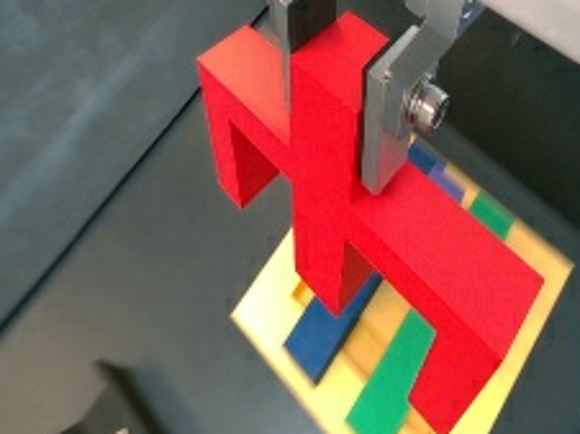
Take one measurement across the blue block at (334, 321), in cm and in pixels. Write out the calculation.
Physical size ~ 3.8 cm
Endpoints: (310, 306), (349, 330)
Apparent size = sqrt((349 - 310)**2 + (330 - 306)**2) = 46 px
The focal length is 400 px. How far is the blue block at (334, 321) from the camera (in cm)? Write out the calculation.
Depth = focal length * physical size / apparent size = 400 * 3.8 / 46 = 33.0 cm
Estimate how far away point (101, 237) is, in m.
0.498
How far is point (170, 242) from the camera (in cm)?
48.6
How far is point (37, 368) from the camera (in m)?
0.457
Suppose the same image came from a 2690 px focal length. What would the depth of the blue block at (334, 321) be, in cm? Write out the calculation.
Depth = focal length * physical size / apparent size = 2690 * 3.8 / 46 = 222.2 cm
